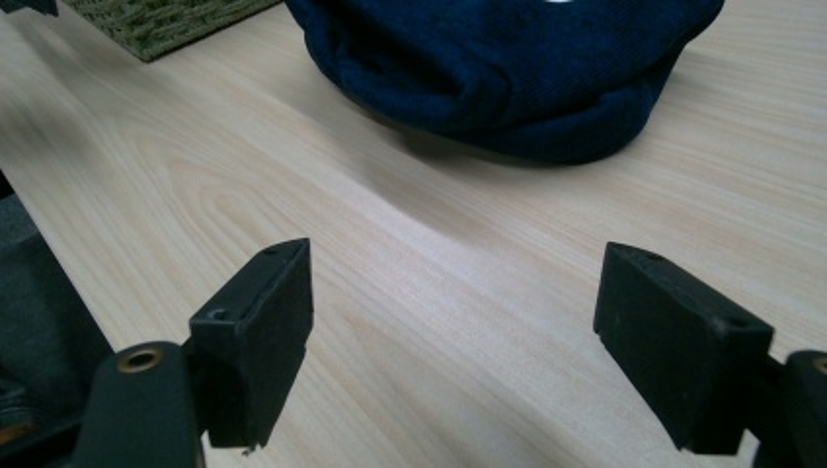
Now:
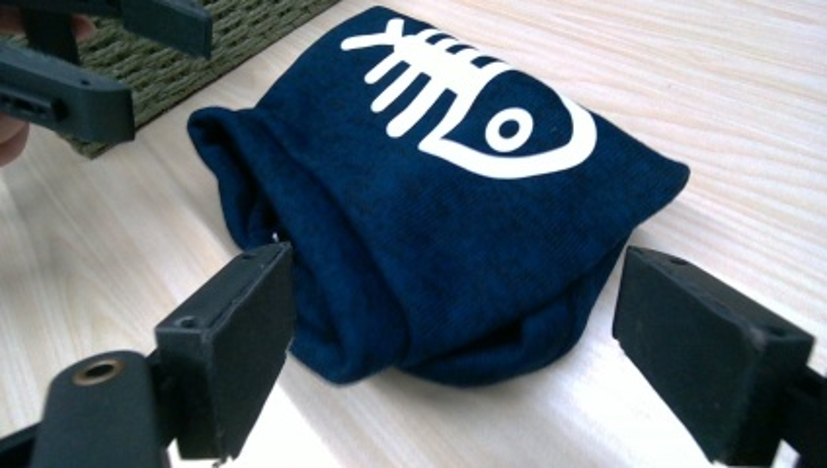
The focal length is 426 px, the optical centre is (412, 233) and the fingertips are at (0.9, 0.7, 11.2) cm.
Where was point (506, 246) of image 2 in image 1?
[580, 39]
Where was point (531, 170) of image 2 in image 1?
out of view
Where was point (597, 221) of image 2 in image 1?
[654, 25]
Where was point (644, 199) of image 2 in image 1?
[693, 3]
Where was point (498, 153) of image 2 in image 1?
out of view
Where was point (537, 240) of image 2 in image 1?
[607, 30]
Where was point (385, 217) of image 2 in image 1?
[473, 20]
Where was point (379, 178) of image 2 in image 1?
[461, 3]
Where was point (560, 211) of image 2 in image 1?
[624, 13]
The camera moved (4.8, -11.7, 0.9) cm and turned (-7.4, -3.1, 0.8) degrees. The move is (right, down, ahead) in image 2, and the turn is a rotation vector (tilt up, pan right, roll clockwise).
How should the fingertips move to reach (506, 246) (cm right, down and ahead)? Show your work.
In image 1: (580, 39)
Lens distortion: small
With the camera's turn undone = (580, 39) rotated by (7.4, 3.1, -0.8) degrees = (617, -41)
Disparity in y = -41 − 246 = -287 px
Pixels from centre = -41 − 233 = -274 px
Depth = (focal length × move down − pixels from centre × move ahead) ÷ disparity = (426 × (-11.7) − (-274) × 0.9) ÷ (-287) = (-4984.2 − (-246.6)) ÷ (-287) = -4737.6 ÷ (-287) = 16.5 cm
Right of the camera = (x − centre x) × depth ÷ focal length = (506 − 412) × 16.5 ÷ 426 = 3.6 cm
Down from the camera = (y − centre y) × depth ÷ focal length = (246 − 233) × 16.5 ÷ 426 = 0.5 cm
Offset = (right, down, depth) − fingertips = (3.6, 0.5, 16.5) − (0.9, 0.7, 11.2) = (2.7, -0.2, 5.3) cm
Would the fingertips close on that exact spot? no
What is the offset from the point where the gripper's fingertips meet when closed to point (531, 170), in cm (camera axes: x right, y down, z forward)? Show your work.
In image 1: out of view, so can't triangulate
Depth ≈ 17.2 cm
Right of the camera = (x − centre x) × depth ÷ focal length = (531 − 412) × 17.2 ÷ 426 = 4.8 cm
Down from the camera = (y − centre y) × depth ÷ focal length = (170 − 233) × 17.2 ÷ 426 = -2.5 cm
Offset = (right, down, depth) − fingertips = (4.8, -2.5, 17.2) − (0.9, 0.7, 11.2) = (3.9, -3.2, 6.0) cm
Would the fingertips close on that exact spot? no
